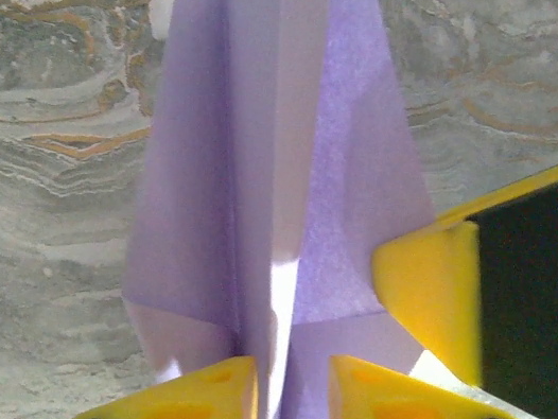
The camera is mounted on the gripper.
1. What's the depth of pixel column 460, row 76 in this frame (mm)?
The distance from the camera to pixel column 460, row 76 is 156 millimetres.
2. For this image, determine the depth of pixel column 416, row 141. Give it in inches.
Measured from the camera, pixel column 416, row 141 is 6.0 inches away.
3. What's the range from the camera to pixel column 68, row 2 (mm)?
The estimated depth of pixel column 68, row 2 from the camera is 124 millimetres.
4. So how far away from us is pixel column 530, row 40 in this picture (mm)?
Measured from the camera, pixel column 530, row 40 is 163 millimetres away.
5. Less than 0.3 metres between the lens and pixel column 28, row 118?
Yes.
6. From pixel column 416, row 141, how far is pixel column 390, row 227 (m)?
Pixel column 416, row 141 and pixel column 390, row 227 are 0.049 metres apart.
